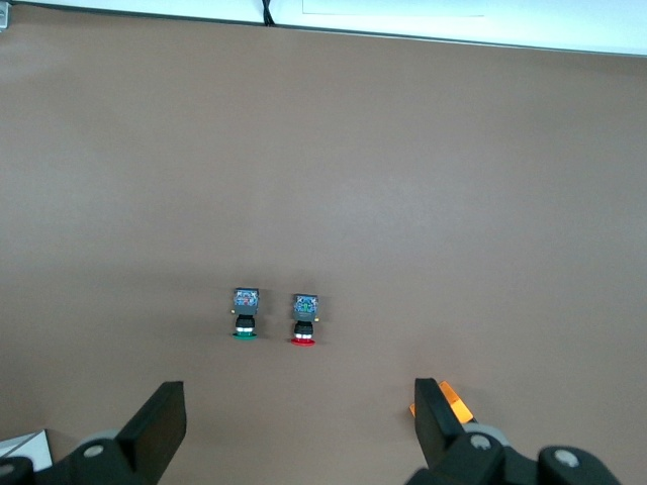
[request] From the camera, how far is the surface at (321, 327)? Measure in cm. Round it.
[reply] Approximately 63 cm.
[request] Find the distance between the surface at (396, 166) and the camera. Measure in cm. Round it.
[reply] Approximately 62 cm.
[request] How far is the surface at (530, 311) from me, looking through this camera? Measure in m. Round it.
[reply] Approximately 0.62 m.
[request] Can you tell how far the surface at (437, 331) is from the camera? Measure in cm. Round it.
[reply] Approximately 62 cm.
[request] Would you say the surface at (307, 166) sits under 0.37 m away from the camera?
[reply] No.
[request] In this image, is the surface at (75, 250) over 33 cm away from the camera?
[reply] Yes.
